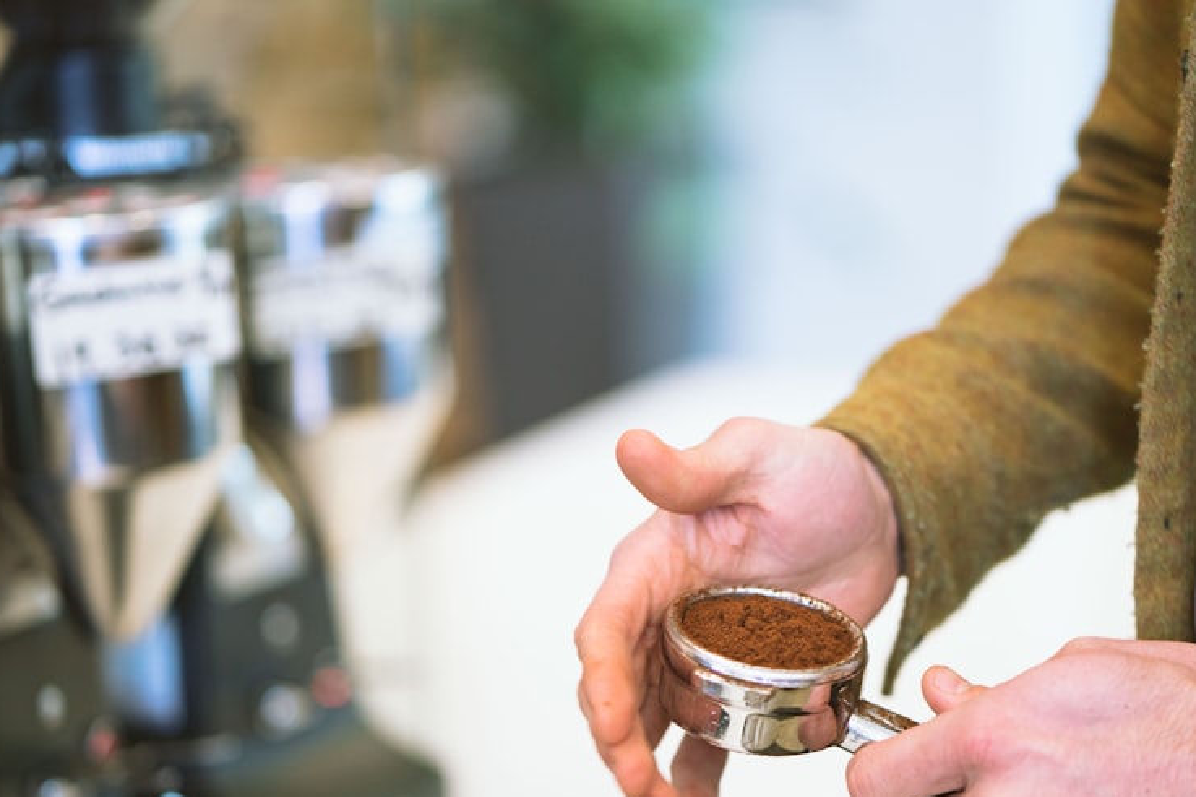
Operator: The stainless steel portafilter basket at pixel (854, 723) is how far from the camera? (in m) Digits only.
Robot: 0.831
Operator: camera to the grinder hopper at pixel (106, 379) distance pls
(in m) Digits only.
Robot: 1.002
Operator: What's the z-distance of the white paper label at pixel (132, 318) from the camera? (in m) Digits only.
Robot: 1.005
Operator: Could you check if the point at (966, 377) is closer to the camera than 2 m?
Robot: yes
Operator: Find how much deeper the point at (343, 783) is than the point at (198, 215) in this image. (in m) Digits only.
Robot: 0.191
